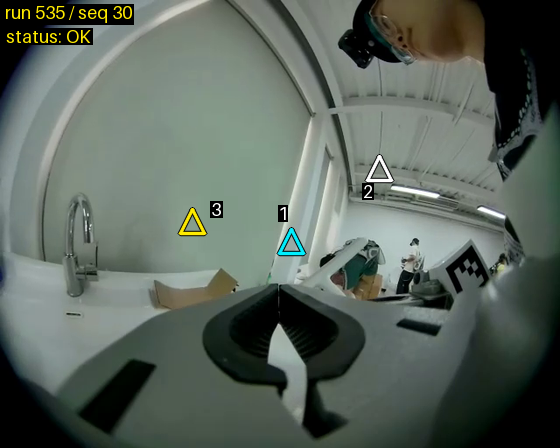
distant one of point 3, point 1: point 1
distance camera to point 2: 2.28 metres
